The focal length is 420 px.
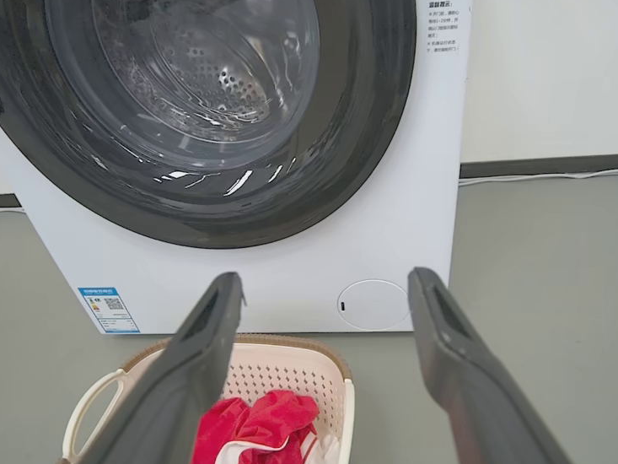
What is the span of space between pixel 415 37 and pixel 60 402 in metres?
0.781

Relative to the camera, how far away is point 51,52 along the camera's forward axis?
0.505 metres

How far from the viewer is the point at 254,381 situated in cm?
60.1

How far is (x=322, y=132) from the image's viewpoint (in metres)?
0.514

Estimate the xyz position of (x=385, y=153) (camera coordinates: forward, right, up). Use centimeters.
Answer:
(52.2, 9.6, 9.9)

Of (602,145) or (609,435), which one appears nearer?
(609,435)

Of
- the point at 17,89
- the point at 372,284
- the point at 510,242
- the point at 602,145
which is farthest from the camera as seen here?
the point at 602,145

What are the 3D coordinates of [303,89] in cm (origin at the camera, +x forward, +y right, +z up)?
(51.0, -0.7, 17.3)

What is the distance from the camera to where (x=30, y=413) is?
0.693 meters

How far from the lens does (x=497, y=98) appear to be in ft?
3.518

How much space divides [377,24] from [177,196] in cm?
33.6

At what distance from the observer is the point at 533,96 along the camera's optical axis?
1.063 metres

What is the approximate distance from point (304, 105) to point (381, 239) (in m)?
0.218

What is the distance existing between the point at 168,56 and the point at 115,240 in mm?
292

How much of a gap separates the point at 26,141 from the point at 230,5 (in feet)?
1.018

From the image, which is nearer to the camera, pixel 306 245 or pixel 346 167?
pixel 346 167

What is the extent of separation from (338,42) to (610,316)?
2.128 feet

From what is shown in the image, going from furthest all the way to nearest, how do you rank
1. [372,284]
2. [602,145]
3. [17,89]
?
[602,145], [372,284], [17,89]

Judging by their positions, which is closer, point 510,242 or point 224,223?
point 224,223

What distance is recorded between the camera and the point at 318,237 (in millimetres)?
611

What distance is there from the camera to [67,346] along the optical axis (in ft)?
2.698

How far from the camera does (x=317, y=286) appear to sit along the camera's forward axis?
66.5cm

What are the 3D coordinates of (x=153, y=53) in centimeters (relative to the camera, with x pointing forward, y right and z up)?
(54.3, -20.1, 23.0)
